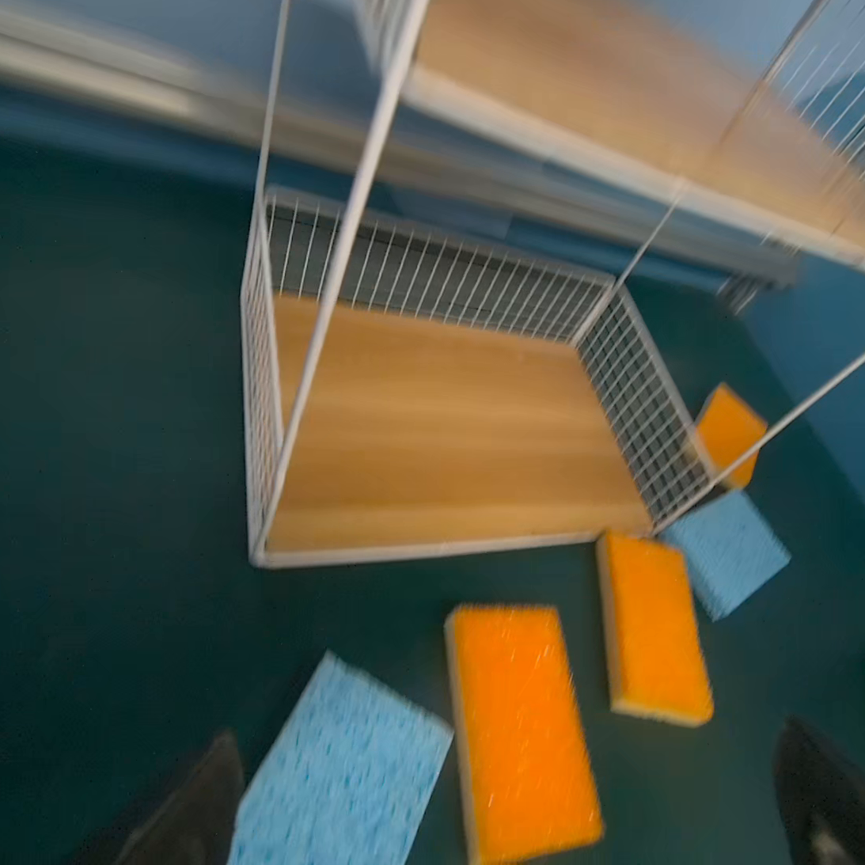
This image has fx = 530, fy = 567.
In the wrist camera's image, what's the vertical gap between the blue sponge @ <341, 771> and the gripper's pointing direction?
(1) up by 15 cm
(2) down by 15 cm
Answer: 2
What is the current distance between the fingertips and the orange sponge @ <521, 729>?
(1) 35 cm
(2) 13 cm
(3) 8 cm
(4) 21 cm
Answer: 4
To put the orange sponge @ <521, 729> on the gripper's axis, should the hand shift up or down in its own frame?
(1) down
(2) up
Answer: 1
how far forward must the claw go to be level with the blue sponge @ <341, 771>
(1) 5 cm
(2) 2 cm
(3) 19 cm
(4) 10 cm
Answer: 4
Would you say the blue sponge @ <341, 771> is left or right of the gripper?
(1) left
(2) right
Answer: 1
